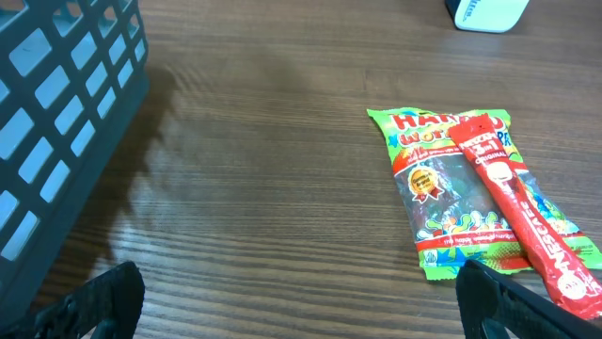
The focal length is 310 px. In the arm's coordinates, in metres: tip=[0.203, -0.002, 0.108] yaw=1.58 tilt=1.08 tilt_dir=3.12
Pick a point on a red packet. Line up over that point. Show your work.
Red packet: pixel (574, 287)
Where the gripper would land: (287, 335)
Error right in the image: about 0.181 m
Error up in the image: about 0.025 m
Image right, in the arm's axes = (cos(yaw), sin(yaw)) = (cos(1.58), sin(1.58)) = (-0.009, 1.000)
Image up, in the arm's axes = (-sin(yaw), cos(yaw)) = (-1.000, -0.009)
Move = error right * image right + error up * image up = 0.181 * (-0.009, 1.000) + 0.025 * (-1.000, -0.009) = (-0.027, 0.181) m
Target = tip + move = (0.203, -0.002) + (-0.027, 0.181) = (0.176, 0.179) m
Distance to move = sqrt((-0.027)^2 + 0.181^2) = 0.183 m
Lined up before the move (within 0.02 m)? 0.183 >= 0.02, so no
